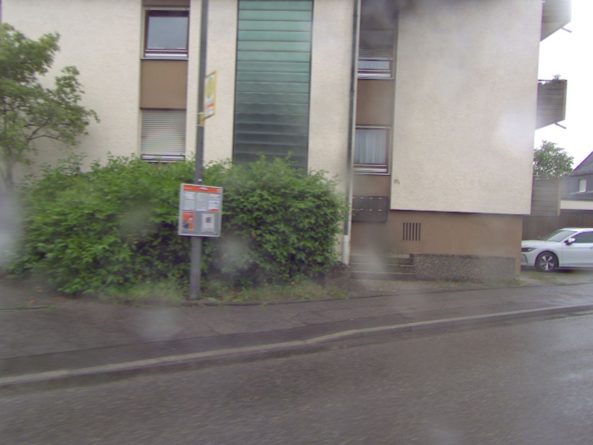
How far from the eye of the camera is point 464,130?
1487cm

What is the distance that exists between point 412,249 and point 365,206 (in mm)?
1860

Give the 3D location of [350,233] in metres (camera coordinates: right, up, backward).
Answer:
(1.56, -0.33, -14.86)

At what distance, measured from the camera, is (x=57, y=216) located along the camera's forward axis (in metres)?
8.41

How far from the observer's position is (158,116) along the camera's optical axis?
13.2m

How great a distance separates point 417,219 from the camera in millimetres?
14992

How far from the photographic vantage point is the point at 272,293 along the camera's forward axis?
29.8 feet

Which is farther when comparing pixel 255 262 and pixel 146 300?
pixel 255 262

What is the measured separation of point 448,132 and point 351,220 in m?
3.65

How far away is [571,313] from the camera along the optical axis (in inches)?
396

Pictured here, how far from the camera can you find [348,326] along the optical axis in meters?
7.38

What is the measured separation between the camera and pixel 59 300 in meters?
7.95

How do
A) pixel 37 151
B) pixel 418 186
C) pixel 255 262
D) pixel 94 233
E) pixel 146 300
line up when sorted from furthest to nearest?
pixel 418 186 > pixel 37 151 > pixel 255 262 > pixel 94 233 > pixel 146 300

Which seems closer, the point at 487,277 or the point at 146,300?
the point at 146,300

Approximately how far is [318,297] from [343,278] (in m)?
1.07

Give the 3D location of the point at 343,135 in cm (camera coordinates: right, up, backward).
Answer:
(118, 219, -1317)

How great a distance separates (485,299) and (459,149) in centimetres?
583

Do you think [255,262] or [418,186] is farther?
[418,186]

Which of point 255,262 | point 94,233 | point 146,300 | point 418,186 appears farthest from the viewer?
point 418,186

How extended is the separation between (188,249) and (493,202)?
989cm

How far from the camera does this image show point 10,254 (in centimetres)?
885

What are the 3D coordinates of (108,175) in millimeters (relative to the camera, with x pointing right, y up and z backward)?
(-3723, 896, -9339)

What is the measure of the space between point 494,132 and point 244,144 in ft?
23.8
